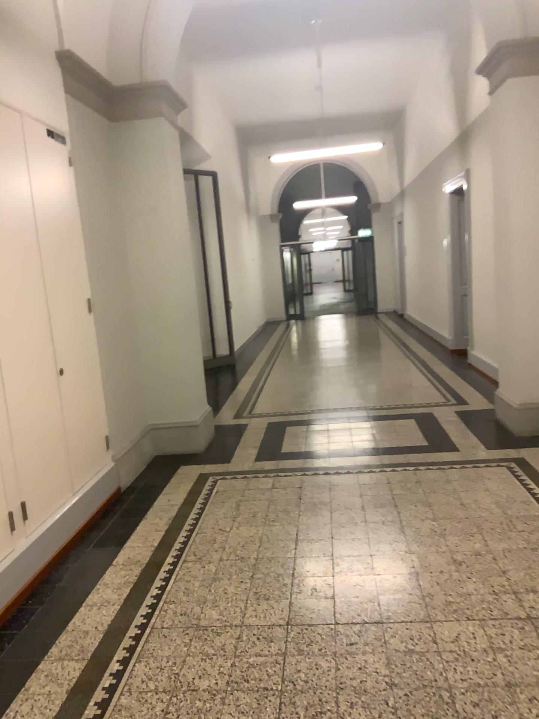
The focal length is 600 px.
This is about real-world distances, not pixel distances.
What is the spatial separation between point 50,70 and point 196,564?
3006 millimetres

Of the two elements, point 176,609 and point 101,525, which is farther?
point 101,525

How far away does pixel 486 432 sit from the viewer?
193 inches

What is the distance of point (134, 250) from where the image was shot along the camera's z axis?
4852 mm

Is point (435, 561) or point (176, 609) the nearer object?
point (176, 609)

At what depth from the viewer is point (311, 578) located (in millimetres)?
2924

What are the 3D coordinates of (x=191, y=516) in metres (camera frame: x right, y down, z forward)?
(-0.49, 1.04, 3.77)

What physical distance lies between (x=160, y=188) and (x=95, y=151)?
0.68 metres

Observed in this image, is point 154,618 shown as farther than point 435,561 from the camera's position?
No

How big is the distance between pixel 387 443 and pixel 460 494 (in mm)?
1122

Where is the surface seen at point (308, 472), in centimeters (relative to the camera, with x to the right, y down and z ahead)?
(30, 89, 445)

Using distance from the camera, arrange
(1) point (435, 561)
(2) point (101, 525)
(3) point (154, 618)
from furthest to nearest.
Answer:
(2) point (101, 525) > (1) point (435, 561) > (3) point (154, 618)

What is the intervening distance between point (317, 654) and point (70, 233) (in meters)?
2.82

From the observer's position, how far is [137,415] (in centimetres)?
497

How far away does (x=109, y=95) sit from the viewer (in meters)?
4.64

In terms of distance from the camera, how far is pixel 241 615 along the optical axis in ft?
8.72

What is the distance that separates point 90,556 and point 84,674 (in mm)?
1024

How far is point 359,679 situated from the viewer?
220 centimetres

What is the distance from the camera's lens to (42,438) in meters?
3.28

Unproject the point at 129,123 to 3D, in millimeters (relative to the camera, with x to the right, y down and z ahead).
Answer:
(-1093, -1790, 4719)

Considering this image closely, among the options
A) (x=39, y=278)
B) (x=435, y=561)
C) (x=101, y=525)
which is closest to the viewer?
(x=435, y=561)

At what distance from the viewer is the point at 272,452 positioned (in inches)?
194

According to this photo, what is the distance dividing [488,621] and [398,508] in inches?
47.2
